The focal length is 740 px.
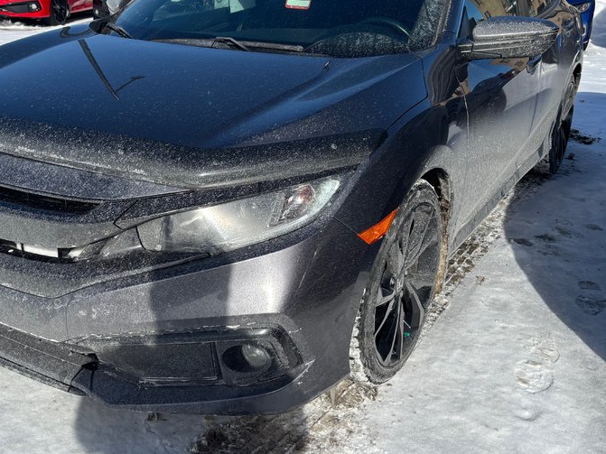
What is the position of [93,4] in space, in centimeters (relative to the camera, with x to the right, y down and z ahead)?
(-374, -397, 1274)

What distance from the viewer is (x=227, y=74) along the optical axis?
2529mm

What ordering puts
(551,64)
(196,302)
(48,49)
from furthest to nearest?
(551,64), (48,49), (196,302)

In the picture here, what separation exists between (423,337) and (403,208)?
858 mm

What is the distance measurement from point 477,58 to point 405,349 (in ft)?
3.96

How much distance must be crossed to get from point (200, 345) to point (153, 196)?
43cm

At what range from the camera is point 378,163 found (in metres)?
2.25

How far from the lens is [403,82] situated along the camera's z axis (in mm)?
2549

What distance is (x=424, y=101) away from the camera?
259cm

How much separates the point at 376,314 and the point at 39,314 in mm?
1096

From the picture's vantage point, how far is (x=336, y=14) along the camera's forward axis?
9.89 feet

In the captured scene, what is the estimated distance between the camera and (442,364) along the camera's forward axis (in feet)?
9.58

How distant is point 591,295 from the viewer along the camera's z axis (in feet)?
11.8

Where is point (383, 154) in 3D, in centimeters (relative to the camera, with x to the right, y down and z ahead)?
(25, -22, 228)

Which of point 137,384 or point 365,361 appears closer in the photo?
point 137,384

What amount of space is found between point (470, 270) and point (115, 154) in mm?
2271

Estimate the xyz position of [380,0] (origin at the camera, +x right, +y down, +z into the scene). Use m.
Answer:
(0.32, -0.94, 3.05)

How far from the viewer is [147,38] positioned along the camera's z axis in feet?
10.2

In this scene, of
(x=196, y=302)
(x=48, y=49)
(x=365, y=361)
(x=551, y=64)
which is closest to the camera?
(x=196, y=302)

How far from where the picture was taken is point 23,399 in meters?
2.52

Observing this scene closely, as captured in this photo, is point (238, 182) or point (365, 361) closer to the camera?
point (238, 182)

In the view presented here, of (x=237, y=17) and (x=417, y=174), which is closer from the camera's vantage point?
(x=417, y=174)

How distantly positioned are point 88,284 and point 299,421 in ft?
3.11
